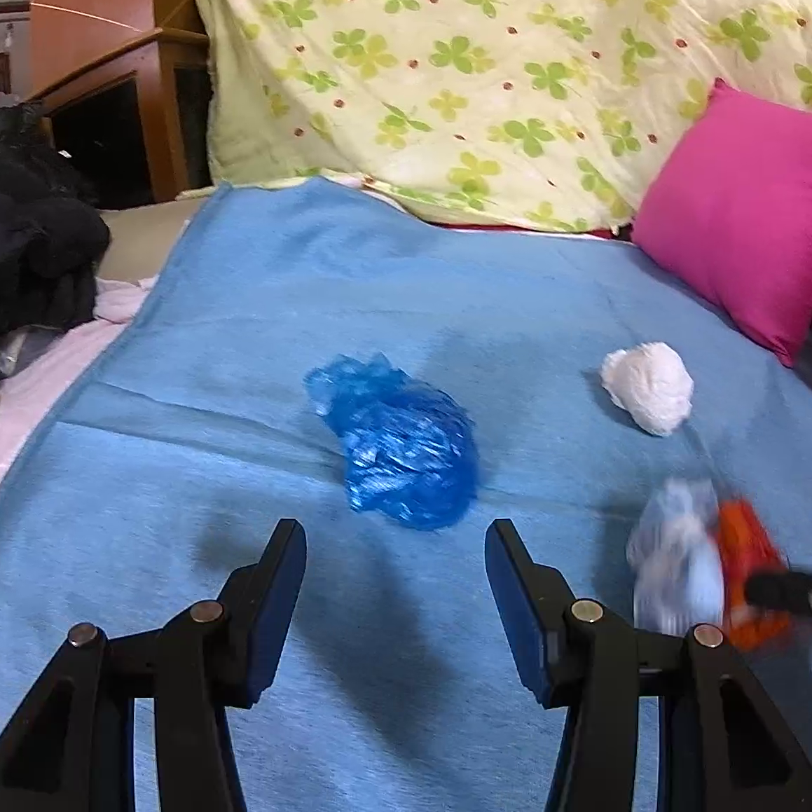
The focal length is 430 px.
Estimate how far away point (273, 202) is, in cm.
51.1
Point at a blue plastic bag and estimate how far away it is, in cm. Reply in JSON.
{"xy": [406, 439], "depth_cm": 19.3}
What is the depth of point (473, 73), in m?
0.655
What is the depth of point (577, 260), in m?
0.501
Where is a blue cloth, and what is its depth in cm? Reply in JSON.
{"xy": [398, 727], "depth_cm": 14.1}
